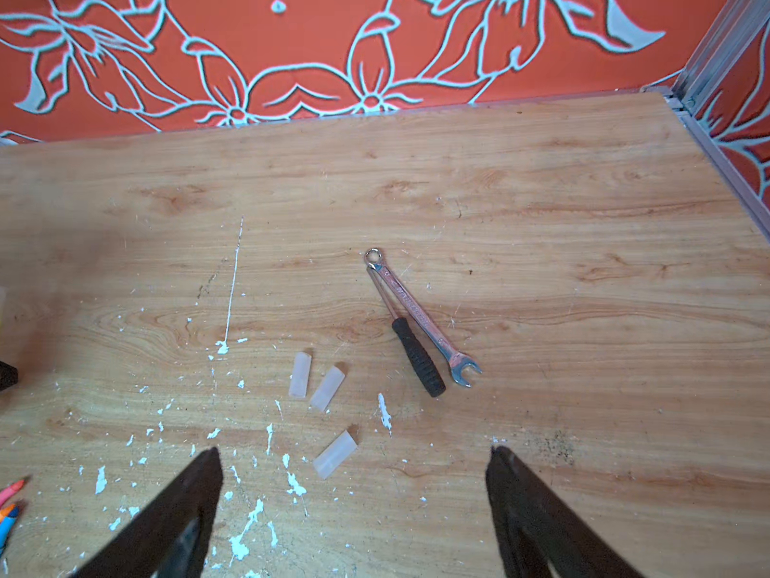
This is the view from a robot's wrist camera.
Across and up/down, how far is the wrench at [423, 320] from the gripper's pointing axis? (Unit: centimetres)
Move 7.0 cm right and 8.8 cm down.
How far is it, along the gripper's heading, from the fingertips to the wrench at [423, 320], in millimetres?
That'd be 204 mm.
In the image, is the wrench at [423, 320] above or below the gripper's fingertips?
In the image, the wrench at [423, 320] is above the gripper's fingertips.
